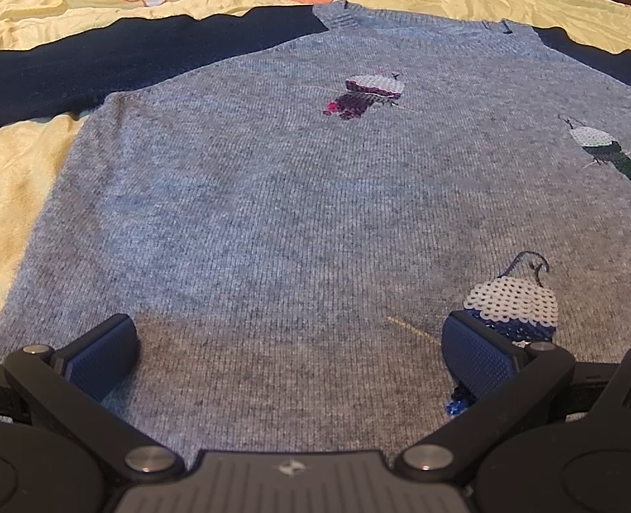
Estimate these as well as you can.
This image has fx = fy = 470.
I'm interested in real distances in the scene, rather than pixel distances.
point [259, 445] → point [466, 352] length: 0.06 metres.
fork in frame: NO.
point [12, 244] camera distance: 0.17 metres.
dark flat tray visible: NO.
